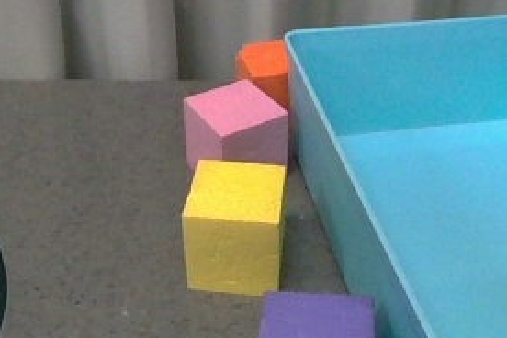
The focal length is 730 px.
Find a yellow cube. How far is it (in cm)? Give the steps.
Pixel: (232, 219)
Edge pixels: (227, 291), (237, 162)
Span in the image = sqrt((237 - 227)^2 + (291 - 162)^2) = 129 px
Physical span ≈ 8.0 cm
Distance from the camera = focal length * physical span / span in the image = 730 * 8.0 / 129 = 45.3 cm
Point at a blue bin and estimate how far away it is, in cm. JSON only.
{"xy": [480, 155], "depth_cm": 58.4}
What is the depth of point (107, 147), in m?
0.60
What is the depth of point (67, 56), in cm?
72.2
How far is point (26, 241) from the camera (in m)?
0.50
